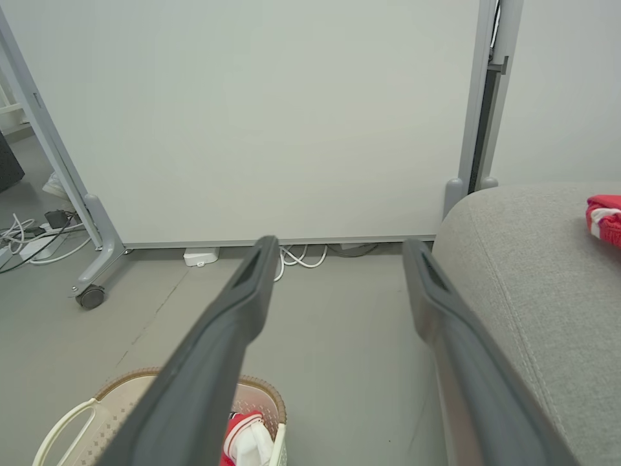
Distance of pixel 462,57 from the lens?
[A] 87 cm [B] 59 cm [C] 40 cm [D] 27 cm

[B] 59 cm

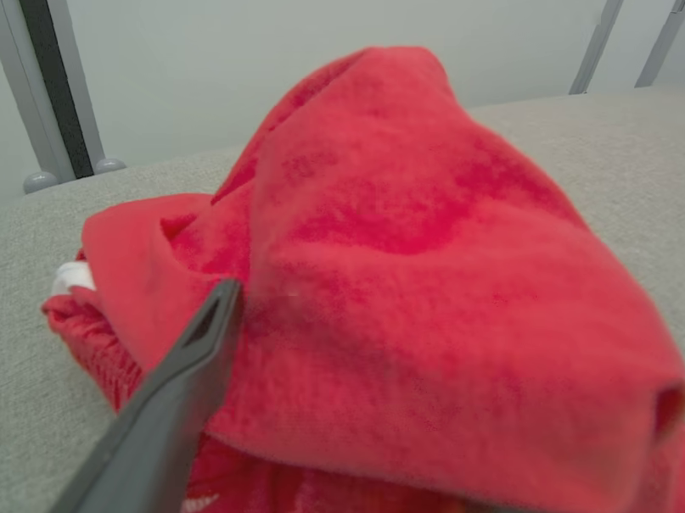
Distance of pixel 329,378 from the lens?
[A] 8 cm [B] 11 cm

[A] 8 cm

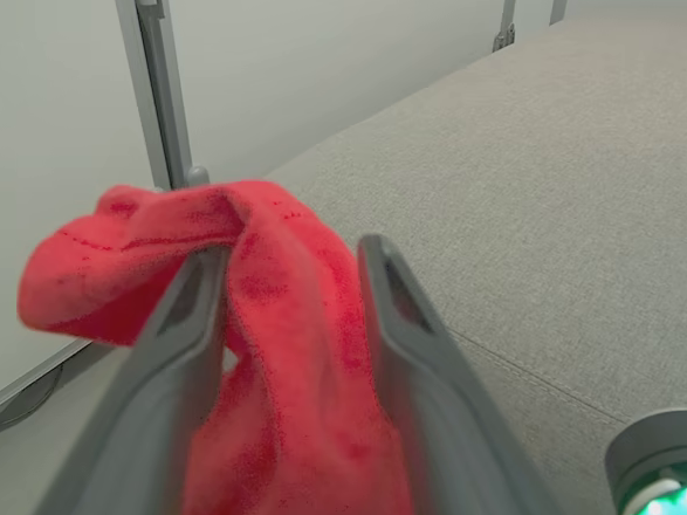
Distance of pixel 632,77 from the lens?
[A] 37 cm [B] 162 cm [C] 78 cm

[C] 78 cm

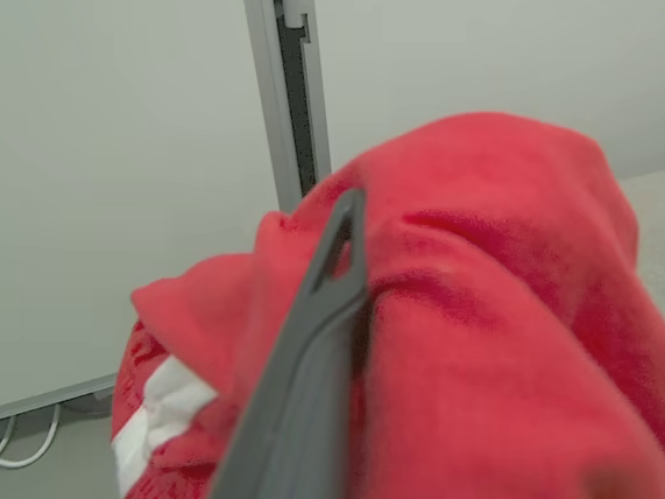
Distance of pixel 144,392 from the lens?
[A] 7 cm [B] 14 cm

[B] 14 cm

